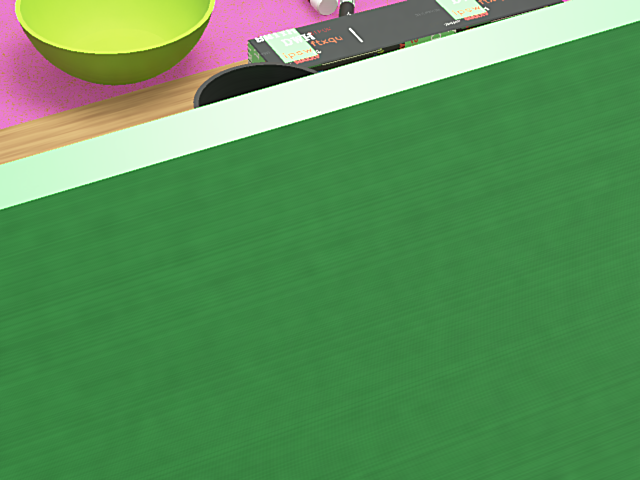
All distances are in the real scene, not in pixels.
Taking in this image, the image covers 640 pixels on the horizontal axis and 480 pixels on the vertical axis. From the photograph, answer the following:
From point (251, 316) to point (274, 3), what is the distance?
0.932 m

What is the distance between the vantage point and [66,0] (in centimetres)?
156.3

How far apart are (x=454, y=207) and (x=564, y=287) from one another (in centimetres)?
6.3

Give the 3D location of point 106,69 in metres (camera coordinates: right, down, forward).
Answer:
(-0.136, -0.108, 1.480)

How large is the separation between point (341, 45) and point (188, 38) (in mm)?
98

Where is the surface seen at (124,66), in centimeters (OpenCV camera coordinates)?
(-12.4, -11.0, 147.8)

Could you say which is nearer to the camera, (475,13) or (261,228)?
(261,228)

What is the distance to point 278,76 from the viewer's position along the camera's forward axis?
1.377m

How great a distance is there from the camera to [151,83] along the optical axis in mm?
1524

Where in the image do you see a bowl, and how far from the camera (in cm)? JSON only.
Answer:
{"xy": [114, 34], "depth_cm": 156.6}

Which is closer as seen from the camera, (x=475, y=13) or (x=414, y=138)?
(x=414, y=138)

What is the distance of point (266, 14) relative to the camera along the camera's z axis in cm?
159.5

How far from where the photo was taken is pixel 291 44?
4.856 feet

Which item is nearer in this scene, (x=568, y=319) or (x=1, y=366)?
(x=1, y=366)

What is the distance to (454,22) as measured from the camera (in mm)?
1501

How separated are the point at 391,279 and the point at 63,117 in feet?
2.639

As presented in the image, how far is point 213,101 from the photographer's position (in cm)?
136.6

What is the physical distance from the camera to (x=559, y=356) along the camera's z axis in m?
0.771
